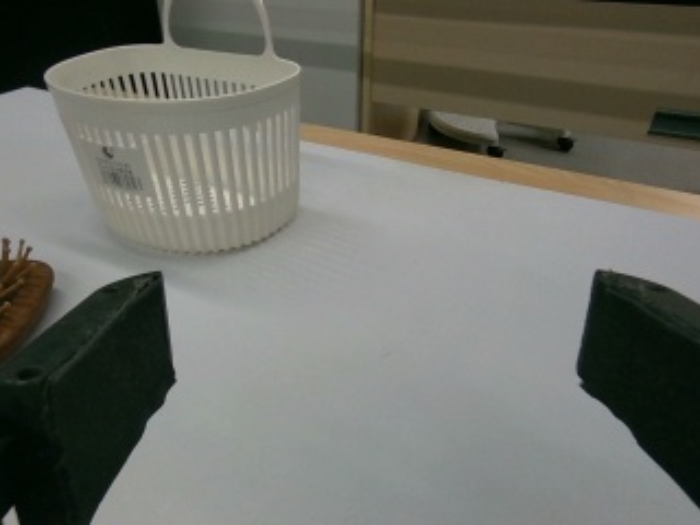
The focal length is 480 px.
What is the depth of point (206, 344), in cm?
24.0
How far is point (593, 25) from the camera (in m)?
1.141
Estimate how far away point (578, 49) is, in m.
1.185
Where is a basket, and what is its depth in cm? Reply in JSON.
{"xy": [180, 154], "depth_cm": 25.6}
